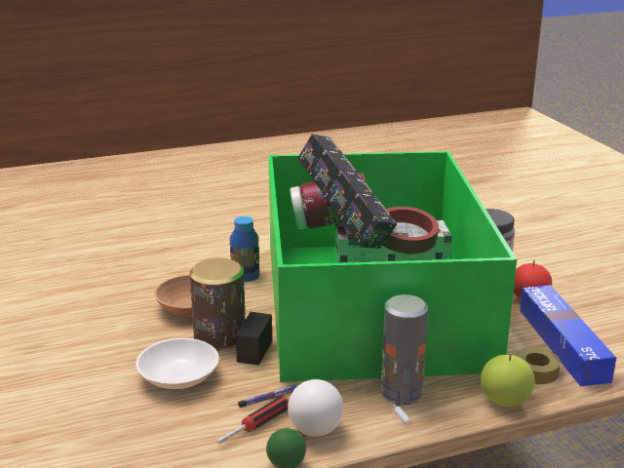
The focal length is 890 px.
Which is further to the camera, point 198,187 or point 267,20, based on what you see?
point 267,20

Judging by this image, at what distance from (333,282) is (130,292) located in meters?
0.418

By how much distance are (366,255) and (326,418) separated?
0.371 metres

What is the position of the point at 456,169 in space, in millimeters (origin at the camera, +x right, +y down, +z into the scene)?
(228, -102, 1402)

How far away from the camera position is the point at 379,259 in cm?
135.3

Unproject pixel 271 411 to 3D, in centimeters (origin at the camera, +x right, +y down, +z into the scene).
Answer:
(-4.9, 21.7, 108.7)

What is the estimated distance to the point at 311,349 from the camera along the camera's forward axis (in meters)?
1.151

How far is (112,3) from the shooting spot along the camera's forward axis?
5.959ft

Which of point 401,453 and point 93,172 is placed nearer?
point 401,453

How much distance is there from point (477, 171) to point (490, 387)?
0.841 meters

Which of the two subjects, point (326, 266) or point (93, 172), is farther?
point (93, 172)

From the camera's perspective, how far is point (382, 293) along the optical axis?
1.123 m

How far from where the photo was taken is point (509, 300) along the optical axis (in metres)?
1.142

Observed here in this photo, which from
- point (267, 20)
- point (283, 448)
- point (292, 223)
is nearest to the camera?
point (283, 448)

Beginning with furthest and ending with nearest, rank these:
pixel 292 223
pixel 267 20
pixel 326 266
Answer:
1. pixel 267 20
2. pixel 292 223
3. pixel 326 266

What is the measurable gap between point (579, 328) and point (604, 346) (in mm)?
51

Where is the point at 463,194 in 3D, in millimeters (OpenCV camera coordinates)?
(232, -60, 1362)

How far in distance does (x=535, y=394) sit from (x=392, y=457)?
0.226m

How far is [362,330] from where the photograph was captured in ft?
3.753

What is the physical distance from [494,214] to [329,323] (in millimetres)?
382

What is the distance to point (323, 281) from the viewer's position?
3.640 ft

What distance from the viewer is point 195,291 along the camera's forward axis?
47.56 inches

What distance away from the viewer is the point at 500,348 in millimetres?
1172
